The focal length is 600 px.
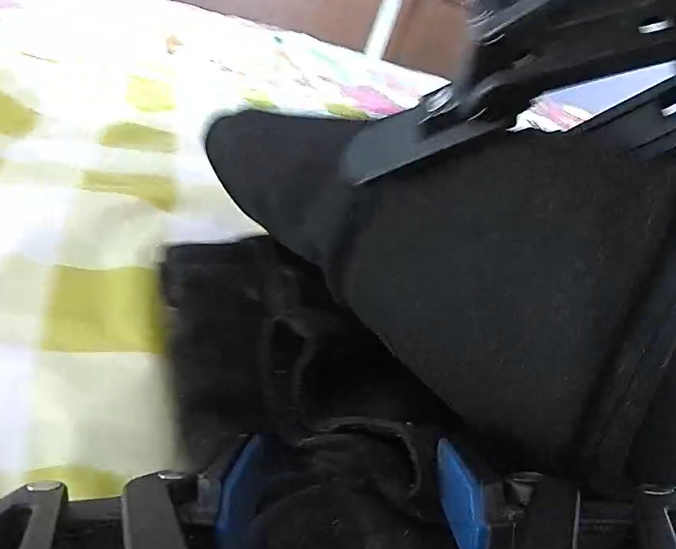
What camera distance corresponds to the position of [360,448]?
161 millimetres

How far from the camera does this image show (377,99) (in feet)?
2.61

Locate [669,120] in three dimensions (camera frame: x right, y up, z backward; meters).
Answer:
(0.107, 0.051, -0.168)

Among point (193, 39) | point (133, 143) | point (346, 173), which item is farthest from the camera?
point (193, 39)

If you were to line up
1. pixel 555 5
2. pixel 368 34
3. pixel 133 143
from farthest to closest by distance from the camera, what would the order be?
pixel 368 34 > pixel 133 143 > pixel 555 5

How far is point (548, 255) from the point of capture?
5.56 inches

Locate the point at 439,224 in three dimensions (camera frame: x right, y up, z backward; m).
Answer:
(0.028, 0.014, -0.166)

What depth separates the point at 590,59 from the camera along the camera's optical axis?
0.13 meters

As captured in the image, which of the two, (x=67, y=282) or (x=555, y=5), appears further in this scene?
(x=67, y=282)

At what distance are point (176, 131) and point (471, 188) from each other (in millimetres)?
355

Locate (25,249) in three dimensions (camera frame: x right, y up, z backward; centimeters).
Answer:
(-14.9, 1.4, -25.8)

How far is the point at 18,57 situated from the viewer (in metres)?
0.44

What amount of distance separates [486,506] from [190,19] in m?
1.06

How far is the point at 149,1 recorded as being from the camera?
1.07 metres

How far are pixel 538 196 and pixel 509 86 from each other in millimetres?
30

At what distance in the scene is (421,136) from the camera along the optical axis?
0.17m

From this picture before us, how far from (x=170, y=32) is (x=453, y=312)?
82.2 centimetres

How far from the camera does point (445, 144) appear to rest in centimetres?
16.6

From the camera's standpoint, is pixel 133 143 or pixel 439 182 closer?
pixel 439 182

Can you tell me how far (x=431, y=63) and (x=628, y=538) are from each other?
329.7cm

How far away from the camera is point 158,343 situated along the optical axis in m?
0.24

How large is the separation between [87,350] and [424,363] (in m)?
0.14

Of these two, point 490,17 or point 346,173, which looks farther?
point 346,173
